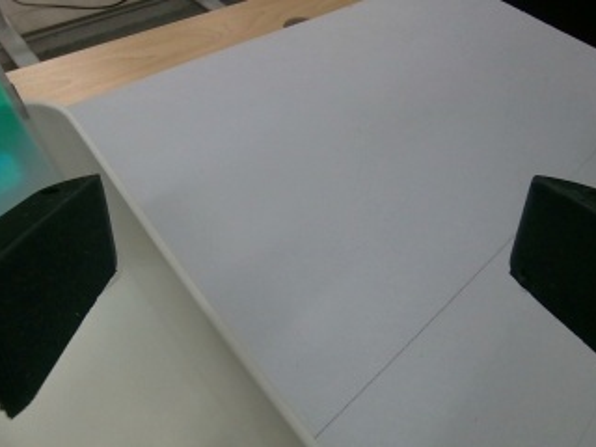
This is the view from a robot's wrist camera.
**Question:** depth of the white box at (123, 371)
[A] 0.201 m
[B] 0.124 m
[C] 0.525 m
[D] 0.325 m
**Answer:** [A] 0.201 m

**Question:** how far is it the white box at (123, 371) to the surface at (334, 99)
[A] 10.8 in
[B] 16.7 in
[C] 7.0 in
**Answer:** [A] 10.8 in

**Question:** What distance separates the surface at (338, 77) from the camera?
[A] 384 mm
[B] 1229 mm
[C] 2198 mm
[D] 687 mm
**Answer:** [A] 384 mm

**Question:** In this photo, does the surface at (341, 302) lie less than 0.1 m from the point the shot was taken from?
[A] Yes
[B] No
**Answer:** [B] No

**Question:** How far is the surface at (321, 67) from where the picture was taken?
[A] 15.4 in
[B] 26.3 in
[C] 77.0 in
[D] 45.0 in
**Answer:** [A] 15.4 in

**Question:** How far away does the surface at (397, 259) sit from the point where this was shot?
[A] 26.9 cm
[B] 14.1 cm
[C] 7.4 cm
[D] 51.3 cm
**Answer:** [A] 26.9 cm

